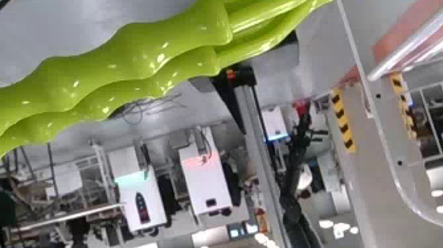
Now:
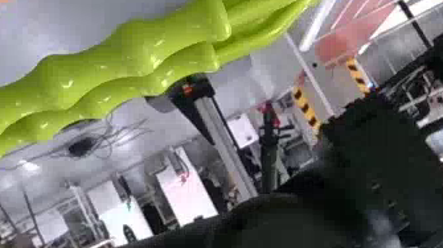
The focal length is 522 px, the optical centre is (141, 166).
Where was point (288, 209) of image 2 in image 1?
moved
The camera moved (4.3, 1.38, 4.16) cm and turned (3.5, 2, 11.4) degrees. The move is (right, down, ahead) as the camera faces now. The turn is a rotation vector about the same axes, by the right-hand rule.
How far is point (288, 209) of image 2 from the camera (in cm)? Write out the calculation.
In image 1: it moved, so can't triangulate
Depth by eye ≈ 25.8 cm
